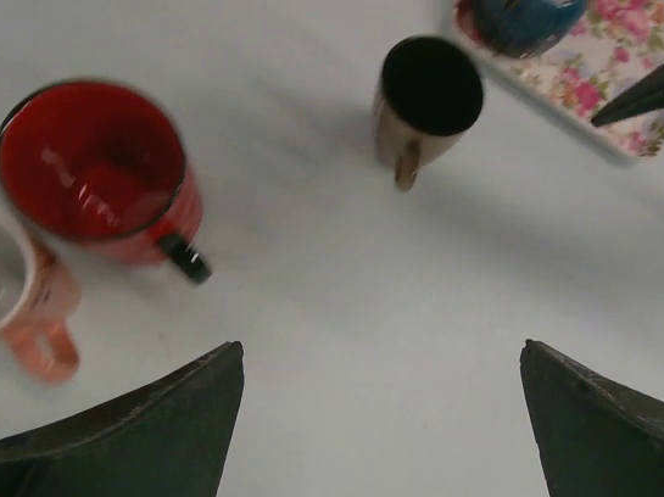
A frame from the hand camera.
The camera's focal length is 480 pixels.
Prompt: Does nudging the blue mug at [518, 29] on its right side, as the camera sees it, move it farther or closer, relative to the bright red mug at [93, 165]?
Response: closer

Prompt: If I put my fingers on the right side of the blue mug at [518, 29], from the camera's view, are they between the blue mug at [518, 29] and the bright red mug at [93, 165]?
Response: no

